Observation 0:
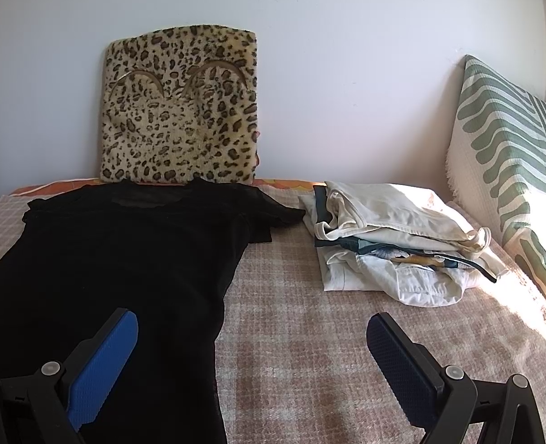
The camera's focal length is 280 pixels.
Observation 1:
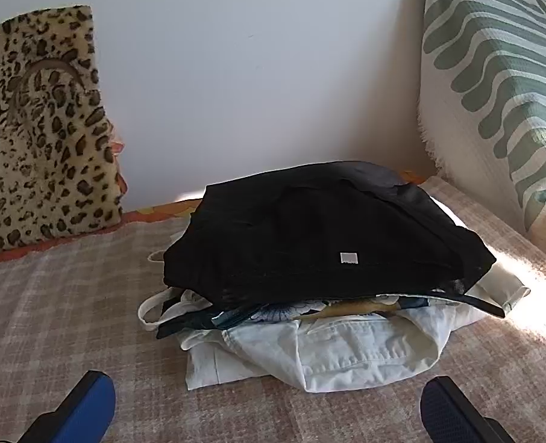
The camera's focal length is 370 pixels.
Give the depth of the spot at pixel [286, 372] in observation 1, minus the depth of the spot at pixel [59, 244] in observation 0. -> -9.9 cm
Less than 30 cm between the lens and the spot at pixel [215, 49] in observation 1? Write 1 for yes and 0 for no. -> 0
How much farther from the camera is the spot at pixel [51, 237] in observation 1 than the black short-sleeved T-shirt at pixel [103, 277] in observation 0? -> 20.3 cm
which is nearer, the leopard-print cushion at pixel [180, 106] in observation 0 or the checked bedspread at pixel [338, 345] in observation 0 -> the checked bedspread
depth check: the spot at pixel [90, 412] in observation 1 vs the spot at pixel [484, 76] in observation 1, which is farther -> the spot at pixel [484, 76] in observation 1
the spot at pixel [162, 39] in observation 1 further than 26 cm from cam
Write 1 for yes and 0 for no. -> 1
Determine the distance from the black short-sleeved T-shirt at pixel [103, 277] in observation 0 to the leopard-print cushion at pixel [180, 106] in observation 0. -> 41.2 cm
